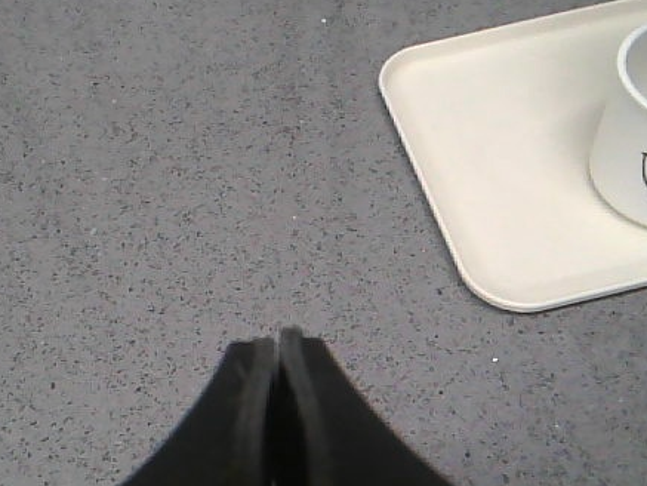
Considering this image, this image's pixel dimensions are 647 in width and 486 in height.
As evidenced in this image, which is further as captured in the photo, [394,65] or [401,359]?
[394,65]

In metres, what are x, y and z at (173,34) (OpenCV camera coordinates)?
(-0.119, -0.165, 0.566)

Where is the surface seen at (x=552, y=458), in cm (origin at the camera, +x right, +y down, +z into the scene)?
(11.0, 10.4, 36.5)

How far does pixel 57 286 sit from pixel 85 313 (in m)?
0.029

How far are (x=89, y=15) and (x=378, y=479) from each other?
58.5 cm

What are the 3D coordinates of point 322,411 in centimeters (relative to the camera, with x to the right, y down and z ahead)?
(0.0, 2.2, 9.6)

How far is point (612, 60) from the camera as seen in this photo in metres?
0.515

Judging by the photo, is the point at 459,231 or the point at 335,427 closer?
the point at 335,427

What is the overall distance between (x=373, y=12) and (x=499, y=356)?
0.983 feet

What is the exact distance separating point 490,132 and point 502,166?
0.030m

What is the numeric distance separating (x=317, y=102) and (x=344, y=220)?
0.348ft

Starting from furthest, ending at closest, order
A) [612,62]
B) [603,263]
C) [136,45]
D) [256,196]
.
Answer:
[136,45], [612,62], [256,196], [603,263]

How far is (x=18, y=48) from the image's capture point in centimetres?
56.7

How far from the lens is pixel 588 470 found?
0.361 m

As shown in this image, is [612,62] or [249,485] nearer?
[249,485]

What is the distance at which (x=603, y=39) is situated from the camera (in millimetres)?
528

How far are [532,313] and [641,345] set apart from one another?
0.182 ft

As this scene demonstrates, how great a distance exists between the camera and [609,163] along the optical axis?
42.8 cm

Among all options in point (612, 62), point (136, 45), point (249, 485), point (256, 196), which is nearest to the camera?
point (249, 485)

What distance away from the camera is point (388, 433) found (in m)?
0.090

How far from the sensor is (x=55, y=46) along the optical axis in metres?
0.566

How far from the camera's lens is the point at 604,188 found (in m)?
0.440

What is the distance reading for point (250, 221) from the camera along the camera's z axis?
1.495 feet
